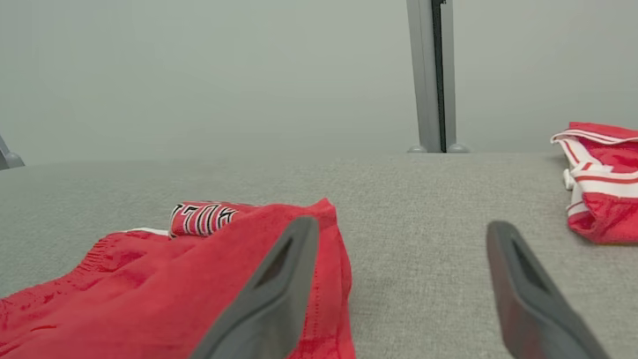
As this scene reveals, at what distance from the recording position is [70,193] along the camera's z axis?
51.6 centimetres

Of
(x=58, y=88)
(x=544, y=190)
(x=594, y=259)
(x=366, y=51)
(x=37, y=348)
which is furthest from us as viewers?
(x=58, y=88)

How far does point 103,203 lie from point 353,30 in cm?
43.3

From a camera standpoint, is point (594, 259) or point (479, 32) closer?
point (594, 259)

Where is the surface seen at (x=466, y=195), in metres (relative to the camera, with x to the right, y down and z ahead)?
(0.119, 0.012, 0.338)

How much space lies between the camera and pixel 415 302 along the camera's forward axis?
0.790ft

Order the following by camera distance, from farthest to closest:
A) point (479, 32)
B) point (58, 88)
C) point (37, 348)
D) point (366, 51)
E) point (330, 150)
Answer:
point (58, 88)
point (330, 150)
point (366, 51)
point (479, 32)
point (37, 348)

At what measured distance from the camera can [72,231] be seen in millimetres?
417

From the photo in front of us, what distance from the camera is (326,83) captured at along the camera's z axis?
753 millimetres

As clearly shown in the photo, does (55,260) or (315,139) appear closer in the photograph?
(55,260)

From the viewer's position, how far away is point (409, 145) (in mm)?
746

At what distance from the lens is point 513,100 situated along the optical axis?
25.70 inches

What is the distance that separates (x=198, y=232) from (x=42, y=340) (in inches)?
3.19

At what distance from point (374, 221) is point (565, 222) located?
13.9cm

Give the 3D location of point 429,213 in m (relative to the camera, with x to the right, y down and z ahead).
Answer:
(0.084, 0.025, 0.321)

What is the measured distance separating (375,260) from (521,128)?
501 millimetres

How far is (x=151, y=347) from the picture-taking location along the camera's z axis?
196 mm

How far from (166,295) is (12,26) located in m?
0.960

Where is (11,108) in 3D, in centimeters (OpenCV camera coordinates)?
(-64.4, -14.9, 106.0)

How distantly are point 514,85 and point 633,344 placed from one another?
0.534m

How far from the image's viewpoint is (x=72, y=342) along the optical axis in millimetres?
197

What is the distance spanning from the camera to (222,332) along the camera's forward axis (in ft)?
0.246

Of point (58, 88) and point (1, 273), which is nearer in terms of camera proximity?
point (1, 273)
